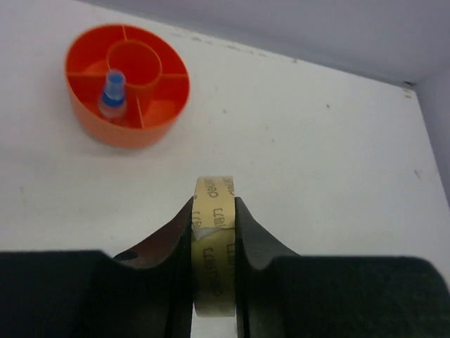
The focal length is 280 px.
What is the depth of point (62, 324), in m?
0.037
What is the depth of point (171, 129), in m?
0.441
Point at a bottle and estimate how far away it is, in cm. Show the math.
Location: (111, 101)
Edge pixels: (100, 96), (124, 96)
Span in pixels = 124 - 100 = 24 px
True span: about 2.5 cm
Depth = focal length * true span / span in pixels = 280 * 2.5 / 24 = 29.2 cm
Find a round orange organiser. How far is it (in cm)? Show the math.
Location: (152, 67)
Edge pixels: (96, 138), (149, 32)
Span in pixels = sqrt((149 - 96)^2 + (138 - 32)^2) = 119 px
True span: about 15.5 cm
Depth = focal length * true span / span in pixels = 280 * 15.5 / 119 = 36.5 cm
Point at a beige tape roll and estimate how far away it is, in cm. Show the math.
Location: (213, 208)
Edge pixels: (213, 177), (213, 316)
Span in pixels = 316 - 177 = 139 px
True span: about 6.9 cm
Depth = focal length * true span / span in pixels = 280 * 6.9 / 139 = 13.9 cm
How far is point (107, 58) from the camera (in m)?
0.305
